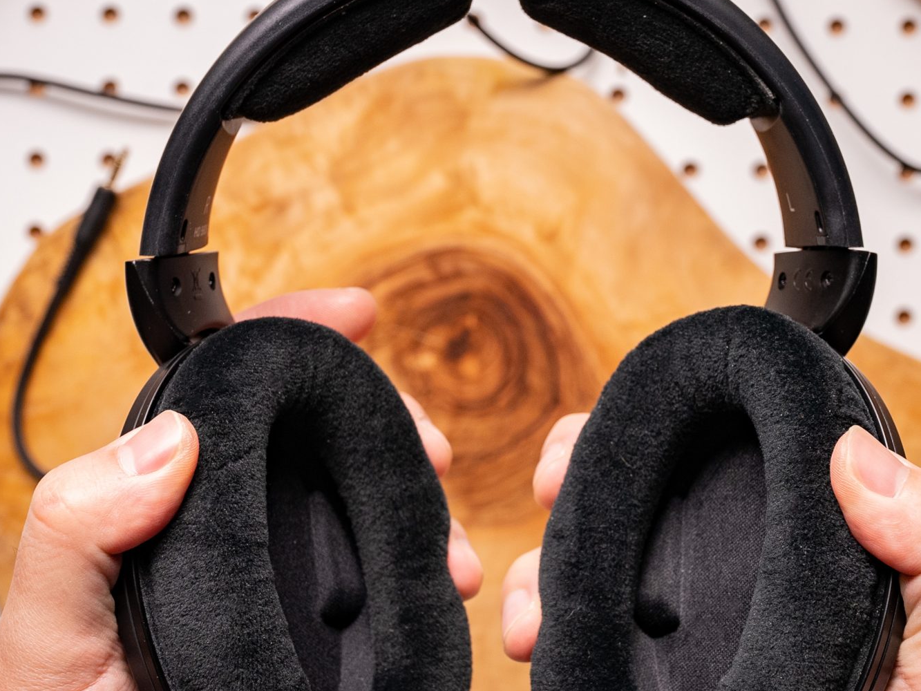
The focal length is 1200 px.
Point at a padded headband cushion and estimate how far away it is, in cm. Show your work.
Pixel: (546, 3)
Opposite edges: (276, 57), (754, 72)
Size in pixels = sqrt((754 - 276)^2 + (72 - 57)^2) = 478 px
Actual size ≈ 10.0 cm
Distance from the camera = focal length * actual size / size in pixels = 1200 * 10.0 / 478 = 25.1 cm
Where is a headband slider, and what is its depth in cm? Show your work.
Pixel: (175, 300)
Opposite edges: (163, 363), (184, 255)
Size in pixels = sqrt((184 - 163)^2 + (363 - 255)^2) = 110 px
Actual size ≈ 2.3 cm
Distance from the camera = focal length * actual size / size in pixels = 1200 * 2.3 / 110 = 25.1 cm
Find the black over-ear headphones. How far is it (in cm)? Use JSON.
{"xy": [633, 529], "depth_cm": 26.6}
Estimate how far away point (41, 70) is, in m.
0.376
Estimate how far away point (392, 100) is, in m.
0.362
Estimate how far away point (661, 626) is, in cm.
27.6
